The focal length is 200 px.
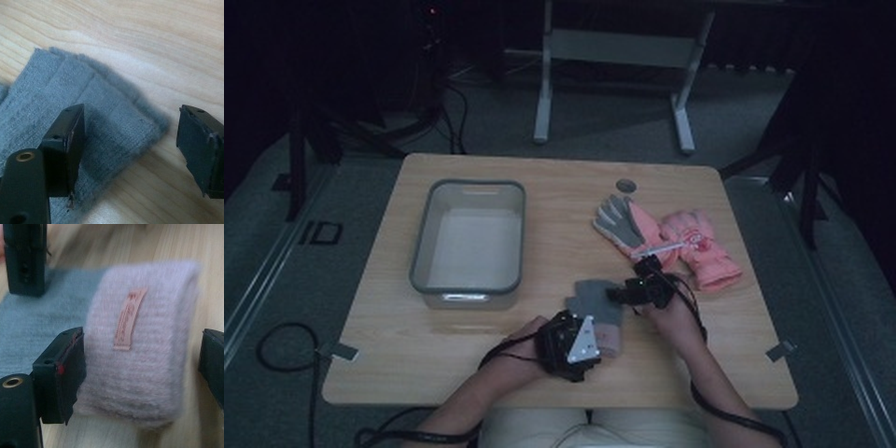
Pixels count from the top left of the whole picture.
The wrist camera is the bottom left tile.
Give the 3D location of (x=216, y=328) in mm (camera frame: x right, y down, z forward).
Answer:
(60, -4, 111)

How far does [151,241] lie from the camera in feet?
0.53

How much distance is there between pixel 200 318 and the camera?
117 mm

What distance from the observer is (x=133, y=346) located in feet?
0.31

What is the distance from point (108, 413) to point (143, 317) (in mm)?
52

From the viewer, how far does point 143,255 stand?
158mm

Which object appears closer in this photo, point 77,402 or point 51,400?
point 51,400

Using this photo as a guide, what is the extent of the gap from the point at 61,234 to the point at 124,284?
0.14 metres

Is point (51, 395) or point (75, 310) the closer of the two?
point (51, 395)

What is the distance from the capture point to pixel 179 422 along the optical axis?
0.321 ft

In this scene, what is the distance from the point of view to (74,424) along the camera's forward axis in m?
0.12

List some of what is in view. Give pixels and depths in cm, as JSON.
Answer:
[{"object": "cuff", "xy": [145, 346], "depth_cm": 10.3}]

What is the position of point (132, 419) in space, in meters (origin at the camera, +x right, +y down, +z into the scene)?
(0.010, 0.042, 0.102)

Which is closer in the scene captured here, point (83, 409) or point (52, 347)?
point (52, 347)

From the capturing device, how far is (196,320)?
0.12 meters

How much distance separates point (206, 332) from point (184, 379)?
31 millimetres

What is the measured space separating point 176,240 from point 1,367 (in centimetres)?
16.0

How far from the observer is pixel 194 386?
102 mm
